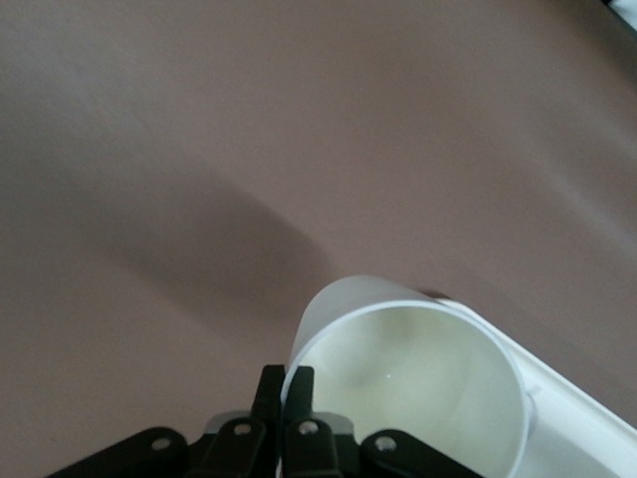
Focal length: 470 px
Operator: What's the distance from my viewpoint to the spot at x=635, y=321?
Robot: 317 mm
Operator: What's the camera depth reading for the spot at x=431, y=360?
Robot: 198 mm
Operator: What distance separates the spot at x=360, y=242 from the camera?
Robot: 295 mm
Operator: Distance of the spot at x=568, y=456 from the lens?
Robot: 312 mm
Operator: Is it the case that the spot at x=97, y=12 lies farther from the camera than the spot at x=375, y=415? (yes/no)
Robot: yes
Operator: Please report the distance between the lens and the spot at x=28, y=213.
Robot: 273 mm
